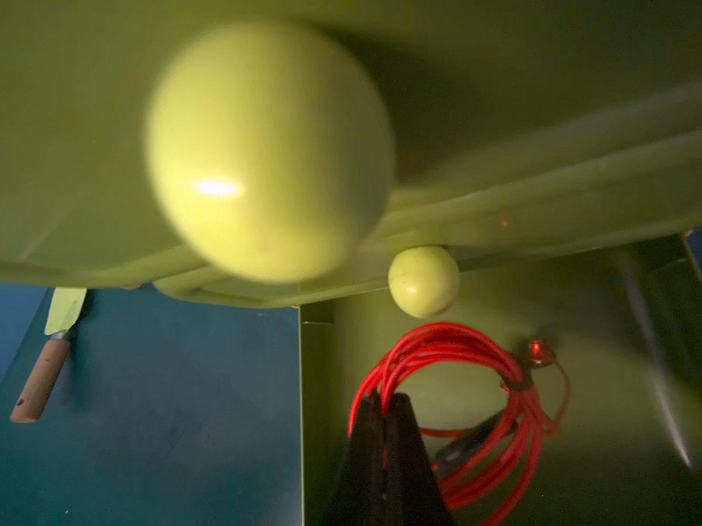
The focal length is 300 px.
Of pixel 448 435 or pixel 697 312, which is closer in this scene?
pixel 697 312

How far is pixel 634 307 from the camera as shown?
15.1cm

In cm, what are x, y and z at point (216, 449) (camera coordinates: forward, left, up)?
(26.4, 11.3, -14.7)

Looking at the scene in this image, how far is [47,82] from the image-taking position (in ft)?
0.11

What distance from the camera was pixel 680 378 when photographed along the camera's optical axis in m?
0.13

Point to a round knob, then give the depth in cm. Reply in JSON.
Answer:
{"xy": [423, 280], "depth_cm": 8.8}

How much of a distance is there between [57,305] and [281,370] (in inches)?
15.13

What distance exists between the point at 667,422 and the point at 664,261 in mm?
74

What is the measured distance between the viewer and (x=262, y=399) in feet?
0.84

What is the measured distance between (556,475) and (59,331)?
1.739 feet

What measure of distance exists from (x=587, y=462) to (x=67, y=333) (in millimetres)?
535

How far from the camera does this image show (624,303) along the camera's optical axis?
154 millimetres

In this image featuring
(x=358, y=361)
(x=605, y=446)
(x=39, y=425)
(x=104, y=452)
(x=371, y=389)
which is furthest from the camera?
(x=39, y=425)

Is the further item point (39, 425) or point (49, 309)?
point (49, 309)

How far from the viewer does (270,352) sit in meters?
0.26

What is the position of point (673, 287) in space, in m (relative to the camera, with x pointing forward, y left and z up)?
(0.130, -0.154, -0.011)

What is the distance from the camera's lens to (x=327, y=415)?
0.643 feet

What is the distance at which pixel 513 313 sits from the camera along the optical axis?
17.9 cm
